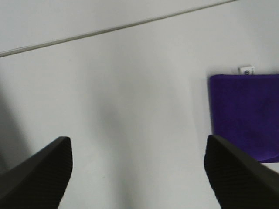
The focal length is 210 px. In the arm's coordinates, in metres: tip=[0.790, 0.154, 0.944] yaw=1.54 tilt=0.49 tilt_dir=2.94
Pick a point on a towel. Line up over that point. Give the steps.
Towel: at (244, 113)
Going straight down, the gripper lands at: (122, 130)
Gap right in the image ~ 0.200 m
Gap up in the image ~ 0.030 m
Image right, in the arm's axes = (cos(yaw), sin(yaw)) = (cos(1.54), sin(1.54)) = (0.031, 1.000)
Image up, in the arm's axes = (-sin(yaw), cos(yaw)) = (-1.000, 0.031)
Move = gap right * image right + gap up * image up = 0.200 * (0.031, 1.000) + 0.030 * (-1.000, 0.031) = (-0.024, 0.201) m
Goal = tip + move = (0.790, 0.154) + (-0.024, 0.201) = (0.766, 0.355) m
Distance to move = sqrt((-0.024)**2 + 0.201**2) = 0.202 m
Already lined up (within 0.02 m)? 0.202 >= 0.02, so no
